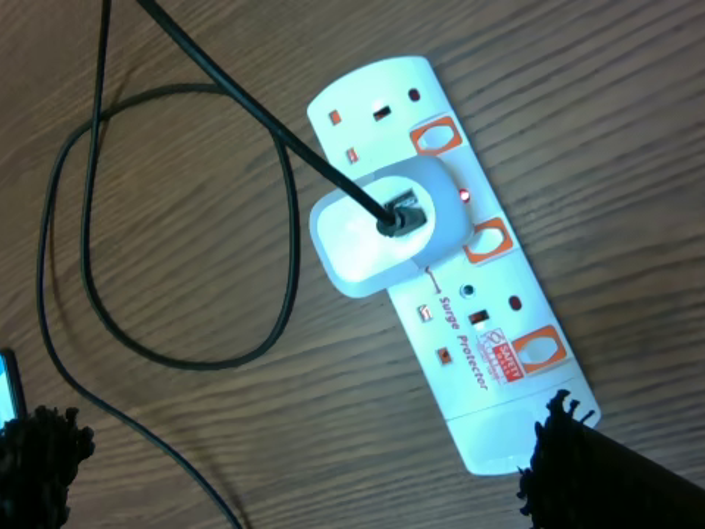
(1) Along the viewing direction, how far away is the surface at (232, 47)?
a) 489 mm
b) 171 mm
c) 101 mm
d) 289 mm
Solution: d)
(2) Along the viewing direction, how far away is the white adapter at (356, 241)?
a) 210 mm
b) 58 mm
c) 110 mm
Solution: a)
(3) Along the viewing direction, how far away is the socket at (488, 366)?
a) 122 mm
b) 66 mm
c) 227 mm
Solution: c)
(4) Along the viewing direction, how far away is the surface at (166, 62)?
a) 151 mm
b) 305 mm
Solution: b)
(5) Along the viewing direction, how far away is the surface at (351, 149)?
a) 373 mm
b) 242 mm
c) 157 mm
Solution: b)
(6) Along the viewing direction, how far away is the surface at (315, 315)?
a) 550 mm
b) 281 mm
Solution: b)
